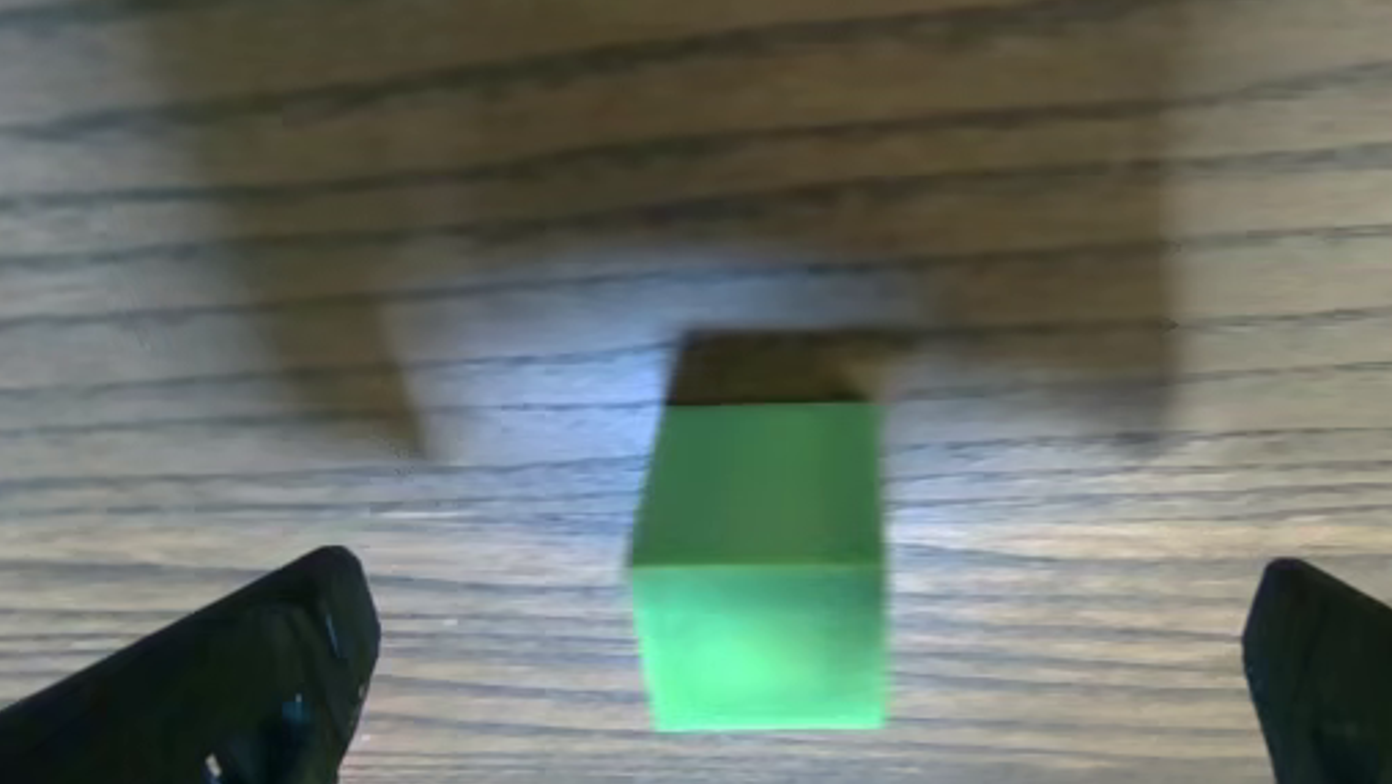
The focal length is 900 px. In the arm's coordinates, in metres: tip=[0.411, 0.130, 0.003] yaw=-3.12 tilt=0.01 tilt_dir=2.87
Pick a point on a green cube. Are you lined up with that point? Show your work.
Green cube: pixel (763, 566)
Where the gripper would land: (807, 603)
Error right in the picture ≈ -0.005 m
Error up in the picture ≈ 0.012 m
Picture right, in the arm's axes = (cos(yaw), sin(yaw)) = (cos(-3.12), sin(-3.12)) = (-1.000, -0.022)
Picture up, in the arm's axes = (-sin(yaw), cos(yaw)) = (0.022, -1.000)
Move = error right × picture right + error up × picture up = -0.005 × (-1.000, -0.022) + 0.012 × (0.022, -1.000) = (0.005, -0.012) m
Goal = tip + move = (0.411, 0.130) + (0.005, -0.012) = (0.416, 0.118) m
Distance to move = √(0.005² + (-0.012)²) = 0.013 m
Lined up (within 0.02 m)? 0.013 < 0.02, so yes
